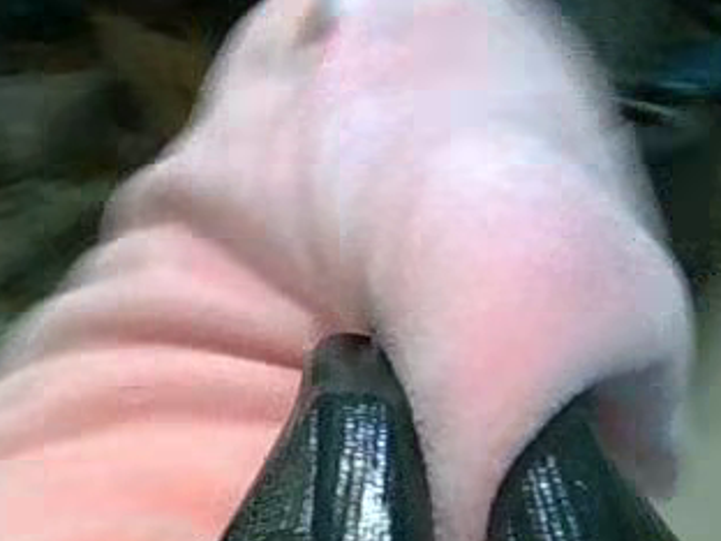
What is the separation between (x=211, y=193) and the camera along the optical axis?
0.14m

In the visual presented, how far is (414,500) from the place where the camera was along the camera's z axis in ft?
0.21

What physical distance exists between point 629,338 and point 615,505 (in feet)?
0.06

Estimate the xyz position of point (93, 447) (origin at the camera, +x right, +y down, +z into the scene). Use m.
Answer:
(-0.032, 0.021, 0.114)

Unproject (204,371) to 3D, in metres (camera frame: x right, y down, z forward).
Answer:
(-0.020, 0.013, 0.119)

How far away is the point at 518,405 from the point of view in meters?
0.07

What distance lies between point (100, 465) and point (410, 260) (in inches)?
2.00

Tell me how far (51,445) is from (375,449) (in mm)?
63

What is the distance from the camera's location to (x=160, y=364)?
12.1 centimetres

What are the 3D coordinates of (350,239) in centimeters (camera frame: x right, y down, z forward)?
(-0.1, -0.4, 10.8)

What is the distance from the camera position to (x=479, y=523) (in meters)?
0.07

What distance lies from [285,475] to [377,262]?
3.0cm

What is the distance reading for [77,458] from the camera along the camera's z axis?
0.11m

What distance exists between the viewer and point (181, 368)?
12.0 centimetres

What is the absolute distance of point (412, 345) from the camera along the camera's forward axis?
7.5 centimetres

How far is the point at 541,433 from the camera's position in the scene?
69mm
